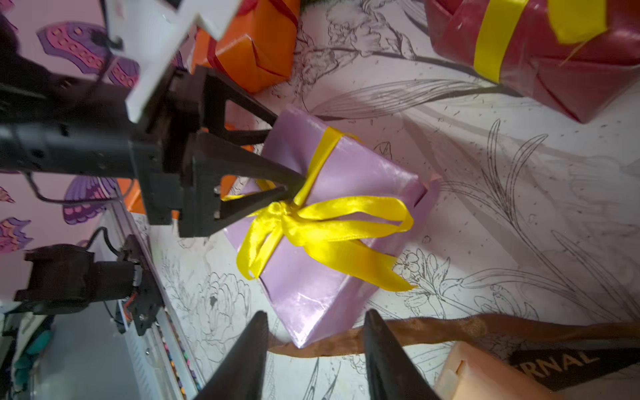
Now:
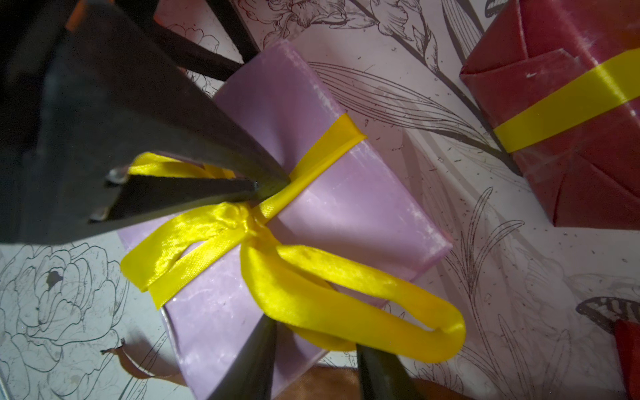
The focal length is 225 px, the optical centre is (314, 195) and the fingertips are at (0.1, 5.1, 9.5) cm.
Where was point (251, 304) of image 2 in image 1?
[302, 258]
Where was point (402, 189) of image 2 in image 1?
[373, 154]
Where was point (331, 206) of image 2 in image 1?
[332, 183]
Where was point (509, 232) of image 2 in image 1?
[533, 150]
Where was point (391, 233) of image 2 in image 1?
[371, 184]
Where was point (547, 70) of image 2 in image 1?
[466, 17]
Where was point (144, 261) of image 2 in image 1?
[245, 250]
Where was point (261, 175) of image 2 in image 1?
[286, 179]
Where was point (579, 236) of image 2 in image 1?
[623, 120]
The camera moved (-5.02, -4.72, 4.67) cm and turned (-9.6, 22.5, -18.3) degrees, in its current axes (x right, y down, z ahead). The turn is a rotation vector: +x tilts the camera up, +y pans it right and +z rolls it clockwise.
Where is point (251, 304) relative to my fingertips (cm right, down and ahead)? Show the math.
Match in image 1: (302, 258)
Lens distortion: small
With the camera's turn undone = (302, 258) rotated by (9.6, -22.5, 18.3) degrees = (194, 202)
Shift in y = 202 - 304 = -102 px
Pixels from centre = 202 - 195 = 7 px
Depth = (focal length * move down - pixels from centre * move ahead) / shift = (225 * (-4.72) - 7 * 4.67) / (-102) = (-1062 - 32.69) / (-102) = -1094.69 / (-102) = 10.7 cm
Right of the camera ≈ -3.0 cm
Down from the camera ≈ 4.8 cm
From the fingertips = (right, down, depth) - fingertips = (-3.0, 4.8, 10.7) - (0.1, 5.1, 9.5) = (-3.1, -0.3, 1.2) cm
Between the fingers? maybe
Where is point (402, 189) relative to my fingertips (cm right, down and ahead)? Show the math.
Match in image 1: (373, 154)
Lens distortion: small
With the camera's turn undone = (373, 154) rotated by (9.6, -22.5, 18.3) degrees = (301, 123)
Shift in x = 301 - 402 = -101 px
Pixels from centre = 301 - 314 = -13 px
Depth = (focal length * move right - pixels from centre * move ahead) / shift = (225 * (-5.02) - (-13) * 4.67) / (-101) = (-1129.5 - (-60.71)) / (-101) = -1068.79 / (-101) = 10.6 cm
Right of the camera = (x - centre x) * depth / focal length = (402 - 314) * 10.6 / 225 = 4.1 cm
Down from the camera = (y - centre y) * depth / focal length = (189 - 195) * 10.6 / 225 = -0.3 cm
From the fingertips = (right, down, depth) - fingertips = (4.1, -0.3, 10.6) - (0.1, 5.1, 9.5) = (4.0, -5.4, 1.1) cm
Between the fingers? no
